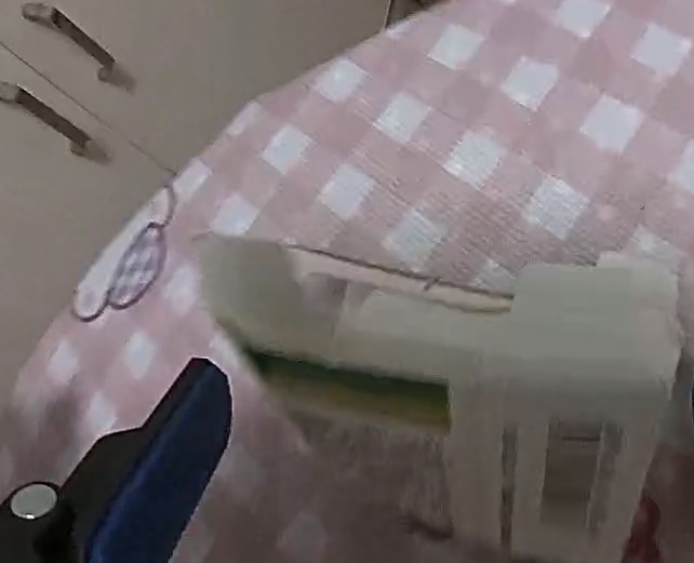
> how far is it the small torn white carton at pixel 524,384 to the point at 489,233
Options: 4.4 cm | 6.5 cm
6.5 cm
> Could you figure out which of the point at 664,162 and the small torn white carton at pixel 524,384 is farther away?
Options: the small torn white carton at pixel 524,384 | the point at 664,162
the point at 664,162
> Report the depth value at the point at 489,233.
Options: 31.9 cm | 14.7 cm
14.7 cm
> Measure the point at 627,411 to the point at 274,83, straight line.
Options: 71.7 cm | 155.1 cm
71.7 cm
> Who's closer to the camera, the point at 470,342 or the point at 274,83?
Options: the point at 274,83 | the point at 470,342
the point at 470,342
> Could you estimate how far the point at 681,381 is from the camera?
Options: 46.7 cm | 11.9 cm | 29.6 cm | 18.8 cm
11.9 cm
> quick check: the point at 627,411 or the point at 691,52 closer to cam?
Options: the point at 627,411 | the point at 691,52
the point at 627,411
